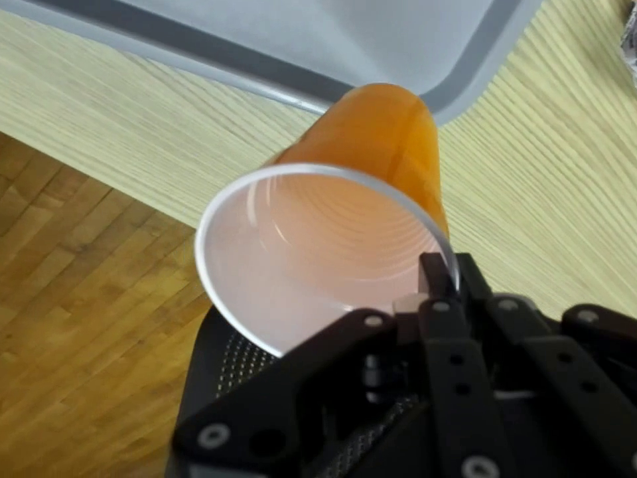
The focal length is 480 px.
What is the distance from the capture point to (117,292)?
155.8 centimetres

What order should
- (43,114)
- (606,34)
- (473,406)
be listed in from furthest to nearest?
(43,114) > (606,34) > (473,406)

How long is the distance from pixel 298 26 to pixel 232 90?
0.061m

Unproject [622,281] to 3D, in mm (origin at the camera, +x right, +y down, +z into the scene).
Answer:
(310, 44, 471)

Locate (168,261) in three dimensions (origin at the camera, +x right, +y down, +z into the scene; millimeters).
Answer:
(-439, 65, 1468)

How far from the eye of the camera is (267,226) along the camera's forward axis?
0.193 m

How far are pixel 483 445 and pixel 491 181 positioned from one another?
33.4cm

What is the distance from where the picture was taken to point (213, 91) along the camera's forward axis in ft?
1.047

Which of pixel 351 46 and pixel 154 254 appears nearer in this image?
pixel 351 46

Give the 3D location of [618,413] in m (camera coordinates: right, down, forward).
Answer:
(0.050, 0.029, 0.077)

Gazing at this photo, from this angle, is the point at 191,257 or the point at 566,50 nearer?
the point at 566,50

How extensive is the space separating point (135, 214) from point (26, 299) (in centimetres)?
52.4

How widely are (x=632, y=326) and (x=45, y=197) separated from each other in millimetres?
1412

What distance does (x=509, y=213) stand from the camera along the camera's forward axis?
1.314 feet

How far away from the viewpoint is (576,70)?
0.312 m

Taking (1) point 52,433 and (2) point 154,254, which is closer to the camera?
(2) point 154,254

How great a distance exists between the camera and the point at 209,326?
0.640 m

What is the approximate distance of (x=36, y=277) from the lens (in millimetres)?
1498

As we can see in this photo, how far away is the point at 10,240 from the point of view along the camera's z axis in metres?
1.392

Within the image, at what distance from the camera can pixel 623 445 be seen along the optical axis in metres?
0.071

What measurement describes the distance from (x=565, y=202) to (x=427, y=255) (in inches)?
11.64

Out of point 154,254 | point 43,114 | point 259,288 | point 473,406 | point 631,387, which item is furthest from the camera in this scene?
point 154,254

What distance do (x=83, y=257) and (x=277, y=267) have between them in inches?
55.48
